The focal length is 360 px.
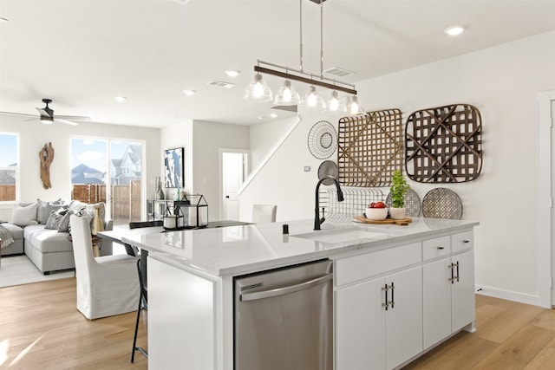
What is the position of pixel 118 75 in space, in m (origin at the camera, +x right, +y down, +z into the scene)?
(-2.04, -1.40, 4.65)

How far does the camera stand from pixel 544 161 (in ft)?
11.2

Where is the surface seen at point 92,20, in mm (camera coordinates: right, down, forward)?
(-1571, -1398, 3080)

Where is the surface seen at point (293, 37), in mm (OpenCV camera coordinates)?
(154, -1415, 3484)

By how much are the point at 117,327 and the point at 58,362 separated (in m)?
0.62

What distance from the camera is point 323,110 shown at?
9.23ft

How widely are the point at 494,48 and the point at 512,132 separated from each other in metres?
0.89

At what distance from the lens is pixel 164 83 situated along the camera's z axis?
16.5ft

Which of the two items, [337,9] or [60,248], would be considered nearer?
[337,9]

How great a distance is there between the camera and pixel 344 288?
1.87m

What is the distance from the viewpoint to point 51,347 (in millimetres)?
2637

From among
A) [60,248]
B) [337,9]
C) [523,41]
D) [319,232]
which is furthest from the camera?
[60,248]

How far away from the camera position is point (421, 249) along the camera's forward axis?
2.34 meters

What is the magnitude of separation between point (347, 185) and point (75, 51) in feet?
11.8

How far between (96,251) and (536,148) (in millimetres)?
4963

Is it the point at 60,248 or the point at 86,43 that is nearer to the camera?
the point at 86,43

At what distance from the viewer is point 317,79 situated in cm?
470

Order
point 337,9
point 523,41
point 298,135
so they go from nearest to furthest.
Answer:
point 337,9, point 523,41, point 298,135

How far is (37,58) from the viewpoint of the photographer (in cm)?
398

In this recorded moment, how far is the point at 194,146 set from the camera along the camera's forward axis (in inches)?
310

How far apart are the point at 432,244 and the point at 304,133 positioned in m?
3.51

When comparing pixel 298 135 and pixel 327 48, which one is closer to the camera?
pixel 327 48

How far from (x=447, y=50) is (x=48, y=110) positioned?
5.72 m
